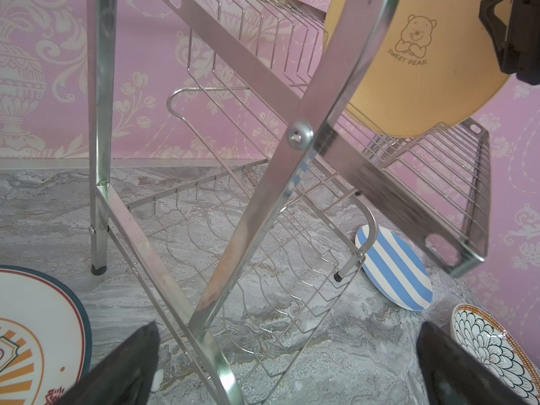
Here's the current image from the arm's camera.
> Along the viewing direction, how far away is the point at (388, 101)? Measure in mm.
Around 297 mm.
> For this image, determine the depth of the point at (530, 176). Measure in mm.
Around 595 mm.
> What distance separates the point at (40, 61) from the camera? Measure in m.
Around 0.351 m.
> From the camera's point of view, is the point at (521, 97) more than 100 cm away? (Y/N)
N.
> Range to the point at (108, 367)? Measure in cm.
Around 7.7 cm.
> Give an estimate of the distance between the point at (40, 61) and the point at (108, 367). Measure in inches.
Around 16.8 in.
